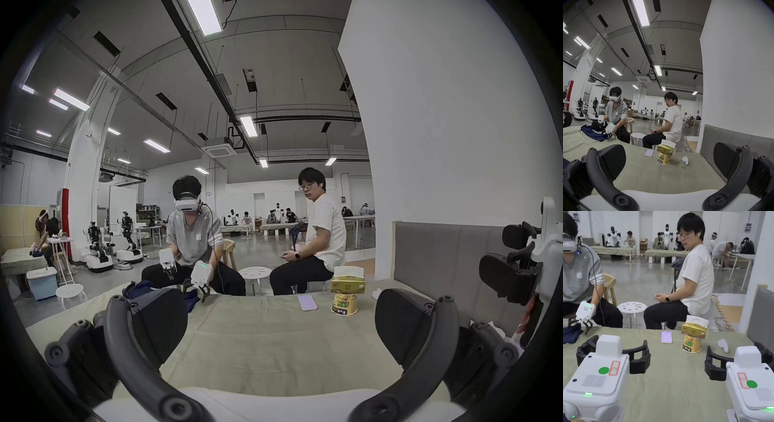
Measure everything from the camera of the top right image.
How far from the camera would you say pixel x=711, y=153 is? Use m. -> 0.575 meters.
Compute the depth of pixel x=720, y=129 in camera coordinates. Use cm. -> 56.6 centimeters.
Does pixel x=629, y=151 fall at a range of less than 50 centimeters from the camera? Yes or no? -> No.
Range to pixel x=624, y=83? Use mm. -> 9893 millimeters.
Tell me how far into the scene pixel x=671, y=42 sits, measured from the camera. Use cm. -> 395.8 centimeters.
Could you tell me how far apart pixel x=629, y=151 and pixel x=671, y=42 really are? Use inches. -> 222.3 inches.
